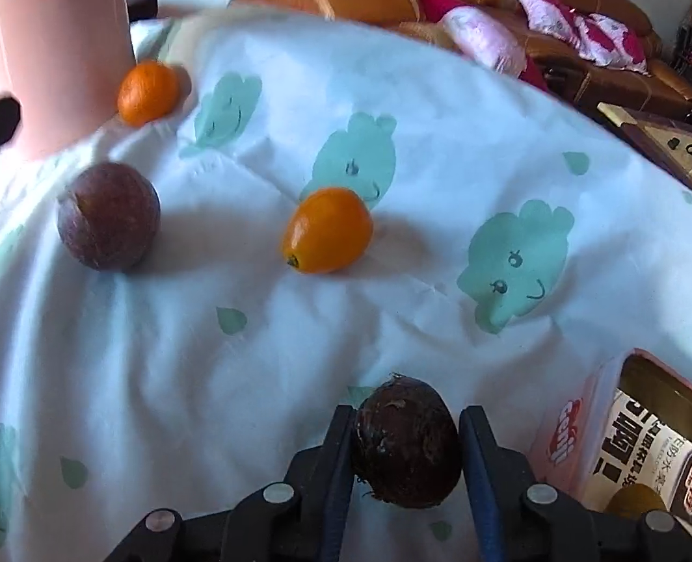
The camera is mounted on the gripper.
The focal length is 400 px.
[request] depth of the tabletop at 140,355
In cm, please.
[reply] Roughly 14.6 centimeters
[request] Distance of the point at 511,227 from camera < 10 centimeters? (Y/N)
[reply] N
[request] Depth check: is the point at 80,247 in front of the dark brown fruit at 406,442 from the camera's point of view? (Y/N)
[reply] N
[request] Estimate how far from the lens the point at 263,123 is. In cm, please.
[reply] Roughly 22.1 centimeters
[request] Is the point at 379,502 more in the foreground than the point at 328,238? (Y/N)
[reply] Y
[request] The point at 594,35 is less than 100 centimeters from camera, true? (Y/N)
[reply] N
